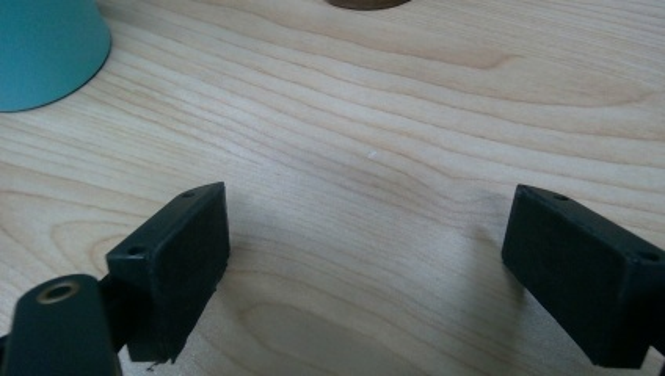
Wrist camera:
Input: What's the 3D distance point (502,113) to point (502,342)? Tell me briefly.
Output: Roughly 0.080 meters.
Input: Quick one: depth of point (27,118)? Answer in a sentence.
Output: It's about 0.128 meters away.
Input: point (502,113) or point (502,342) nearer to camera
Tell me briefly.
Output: point (502,342)
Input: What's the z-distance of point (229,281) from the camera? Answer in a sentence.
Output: It's roughly 0.100 meters from the lens.
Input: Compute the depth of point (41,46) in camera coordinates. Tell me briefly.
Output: Somewhere near 0.116 meters.
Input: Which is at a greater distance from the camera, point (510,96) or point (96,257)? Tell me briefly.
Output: Point (510,96), by depth.
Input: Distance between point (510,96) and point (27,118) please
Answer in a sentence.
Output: That's roughly 0.184 meters.
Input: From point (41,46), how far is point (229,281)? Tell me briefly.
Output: About 0.104 meters.
